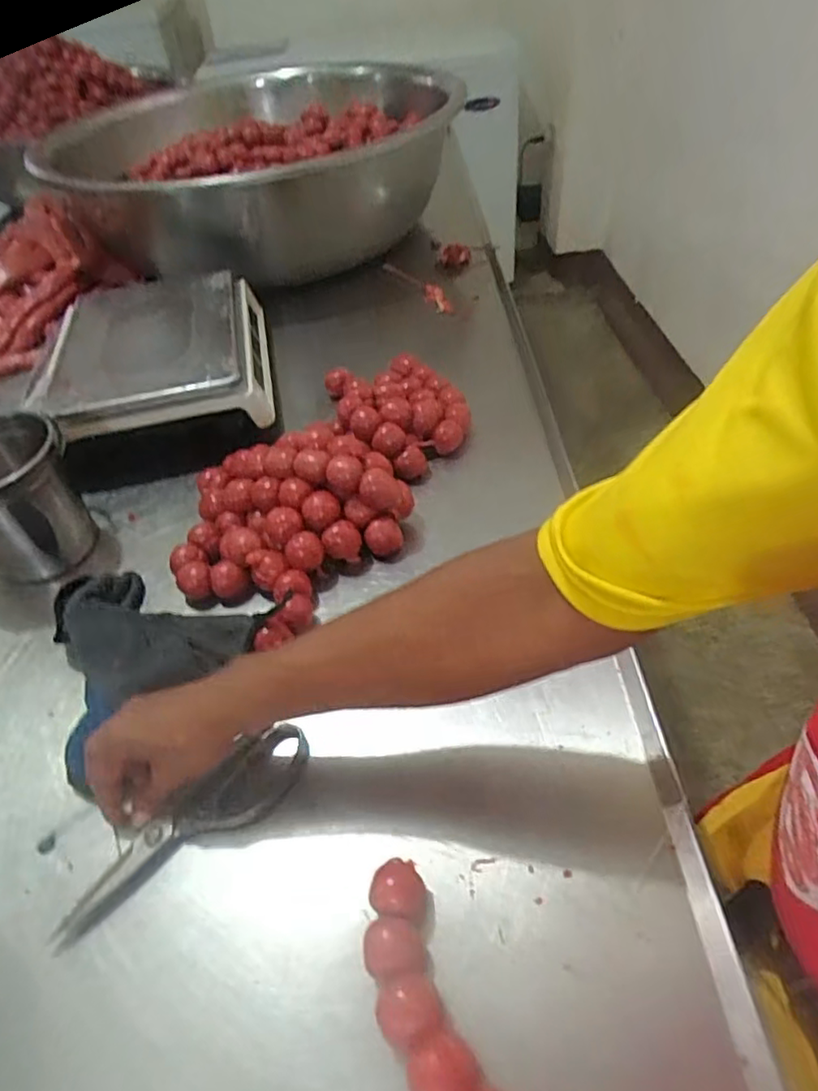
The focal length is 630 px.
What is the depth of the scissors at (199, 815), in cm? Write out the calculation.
Opposite edges: (55, 952), (303, 732)
Real size across the view ≈ 24.2 cm
Apparent size = √((303 − 55)² + (952 − 732)²) = 332 px
Depth = focal length × real size / apparent size = 630 × 24.2 / 332 = 45.9 cm
